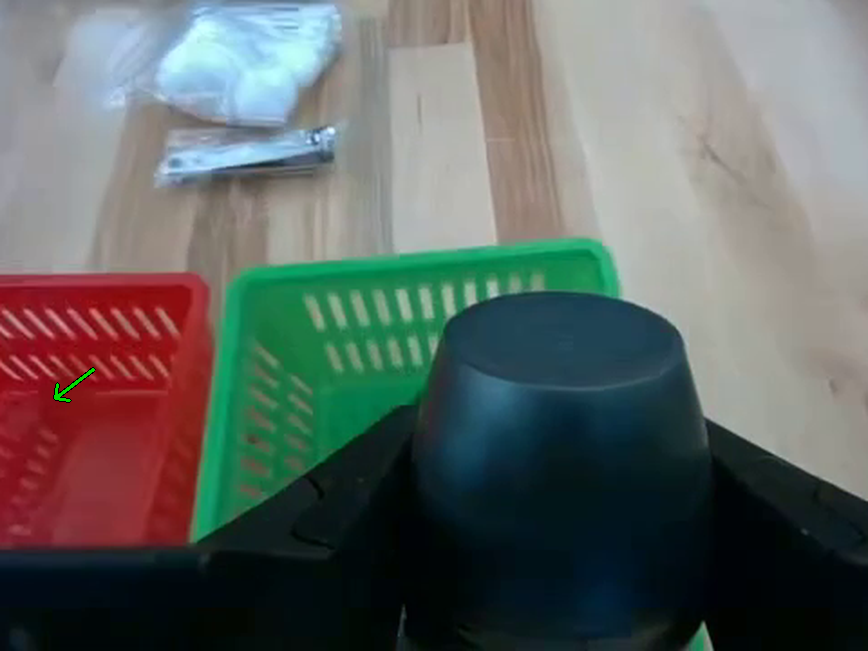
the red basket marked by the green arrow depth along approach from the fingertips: 9.6 centimeters.
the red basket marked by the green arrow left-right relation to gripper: Left.
